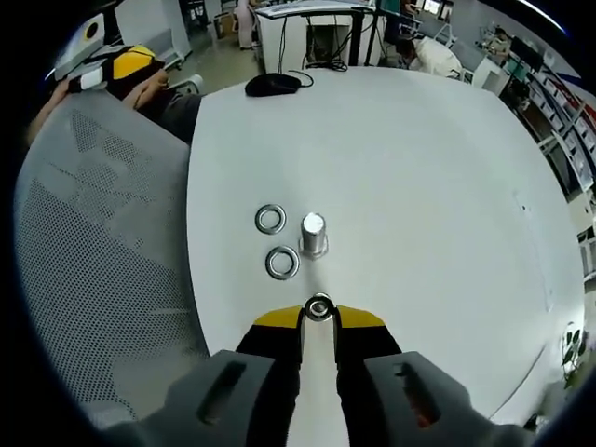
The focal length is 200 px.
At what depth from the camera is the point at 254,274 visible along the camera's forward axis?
202 millimetres

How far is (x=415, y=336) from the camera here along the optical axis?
0.17m

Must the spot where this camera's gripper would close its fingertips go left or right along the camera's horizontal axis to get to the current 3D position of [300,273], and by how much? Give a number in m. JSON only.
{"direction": "left", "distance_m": 0.022}

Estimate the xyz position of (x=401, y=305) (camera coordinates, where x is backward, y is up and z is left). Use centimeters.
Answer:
(-18.6, -9.2, -10.0)

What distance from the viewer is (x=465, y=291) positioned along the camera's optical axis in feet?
0.61

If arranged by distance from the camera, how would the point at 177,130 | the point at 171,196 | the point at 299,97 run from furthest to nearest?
the point at 177,130 → the point at 299,97 → the point at 171,196

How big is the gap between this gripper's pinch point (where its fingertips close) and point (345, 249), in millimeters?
92

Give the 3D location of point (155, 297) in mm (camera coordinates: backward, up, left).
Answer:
(-169, -91, 187)

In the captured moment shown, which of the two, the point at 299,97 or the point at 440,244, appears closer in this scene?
the point at 440,244

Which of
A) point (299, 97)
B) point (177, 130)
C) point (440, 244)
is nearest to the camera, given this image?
point (440, 244)

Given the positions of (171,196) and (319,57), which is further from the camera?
(319,57)

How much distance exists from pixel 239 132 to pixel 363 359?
0.33 m

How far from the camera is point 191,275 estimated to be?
200mm

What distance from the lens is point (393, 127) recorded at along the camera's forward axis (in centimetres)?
28.9

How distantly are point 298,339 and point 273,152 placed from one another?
0.813 ft

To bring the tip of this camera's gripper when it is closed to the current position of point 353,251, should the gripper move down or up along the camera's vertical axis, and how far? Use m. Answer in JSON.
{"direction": "up", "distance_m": 0.023}

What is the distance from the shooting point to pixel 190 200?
9.41 inches

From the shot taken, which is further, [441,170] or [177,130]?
[177,130]

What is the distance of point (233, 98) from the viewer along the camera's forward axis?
0.34m

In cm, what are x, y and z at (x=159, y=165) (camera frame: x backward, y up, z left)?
(-22.3, 8.6, 22.9)

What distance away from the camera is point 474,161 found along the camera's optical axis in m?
0.27

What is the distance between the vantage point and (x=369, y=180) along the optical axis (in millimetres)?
246

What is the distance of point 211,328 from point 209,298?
3.5 cm

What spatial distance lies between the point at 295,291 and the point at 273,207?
0.332ft

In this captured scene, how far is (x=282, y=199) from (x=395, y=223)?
5.50 inches

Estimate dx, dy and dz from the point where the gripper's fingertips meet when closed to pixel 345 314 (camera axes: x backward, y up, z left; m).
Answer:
(0.032, 0.006, -0.007)

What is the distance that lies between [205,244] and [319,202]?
0.15 metres
